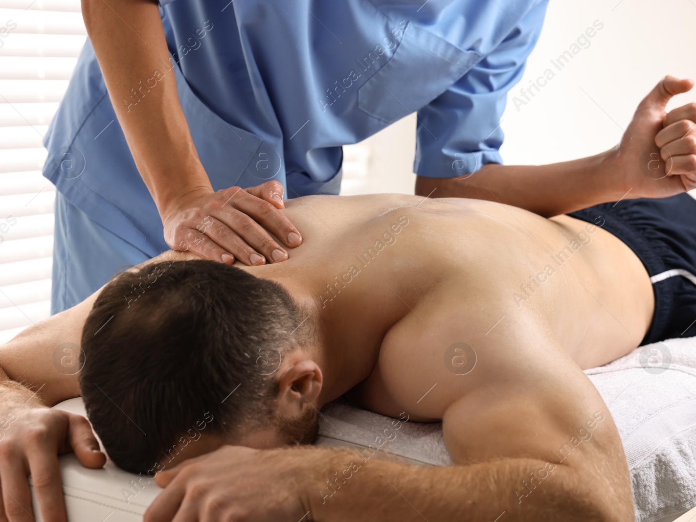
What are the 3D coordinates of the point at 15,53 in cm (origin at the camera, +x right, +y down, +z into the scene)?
(-102, -64, 205)

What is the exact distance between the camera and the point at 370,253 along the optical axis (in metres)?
0.99

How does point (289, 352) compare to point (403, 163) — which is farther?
point (403, 163)

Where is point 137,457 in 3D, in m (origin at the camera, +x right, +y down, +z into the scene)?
(-0.24, 0.23, 0.76)

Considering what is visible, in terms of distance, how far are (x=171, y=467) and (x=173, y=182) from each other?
1.65 feet

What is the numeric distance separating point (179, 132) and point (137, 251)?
32cm

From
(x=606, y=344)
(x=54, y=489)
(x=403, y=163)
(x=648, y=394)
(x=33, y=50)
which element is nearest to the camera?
(x=54, y=489)

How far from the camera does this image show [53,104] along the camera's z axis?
215 cm

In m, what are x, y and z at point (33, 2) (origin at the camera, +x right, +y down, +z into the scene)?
(-0.97, -0.80, 2.06)

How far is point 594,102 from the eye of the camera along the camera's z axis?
245 centimetres

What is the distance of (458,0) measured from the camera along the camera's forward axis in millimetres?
1361

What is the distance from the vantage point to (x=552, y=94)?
101 inches

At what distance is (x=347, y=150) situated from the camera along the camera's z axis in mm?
3073

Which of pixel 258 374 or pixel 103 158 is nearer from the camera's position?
pixel 258 374

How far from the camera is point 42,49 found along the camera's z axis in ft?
6.88

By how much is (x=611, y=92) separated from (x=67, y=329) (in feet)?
6.84

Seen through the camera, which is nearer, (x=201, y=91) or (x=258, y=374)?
(x=258, y=374)

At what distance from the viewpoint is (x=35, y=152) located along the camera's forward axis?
211 centimetres

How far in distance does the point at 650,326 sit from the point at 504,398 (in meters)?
0.73

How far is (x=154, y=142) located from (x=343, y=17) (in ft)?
1.43

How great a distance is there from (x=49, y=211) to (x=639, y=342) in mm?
1805

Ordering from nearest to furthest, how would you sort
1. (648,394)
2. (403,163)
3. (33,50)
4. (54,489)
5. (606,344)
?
(54,489) < (648,394) < (606,344) < (33,50) < (403,163)

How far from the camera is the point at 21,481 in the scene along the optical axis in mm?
754
